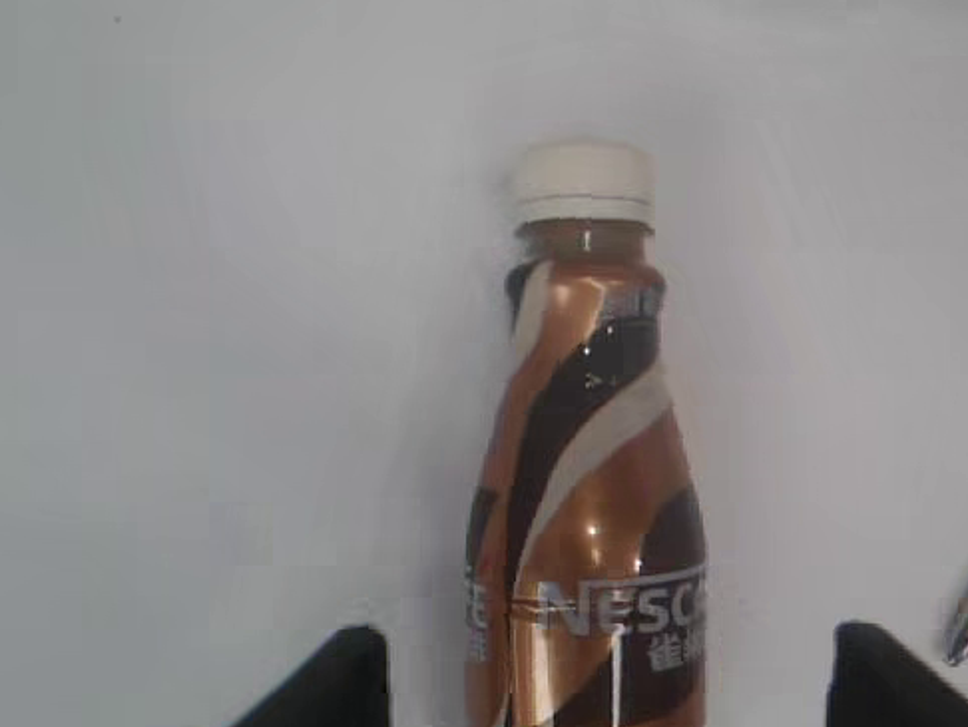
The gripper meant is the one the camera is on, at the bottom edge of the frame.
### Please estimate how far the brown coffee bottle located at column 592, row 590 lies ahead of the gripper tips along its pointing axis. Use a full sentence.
The forward offset of the brown coffee bottle located at column 592, row 590 from the gripper's fingertips along the gripper's axis is 8 cm.

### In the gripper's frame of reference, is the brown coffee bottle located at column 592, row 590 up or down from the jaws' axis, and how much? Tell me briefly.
You'd move 3 cm down.

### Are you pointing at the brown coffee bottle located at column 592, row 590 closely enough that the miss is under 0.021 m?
nope

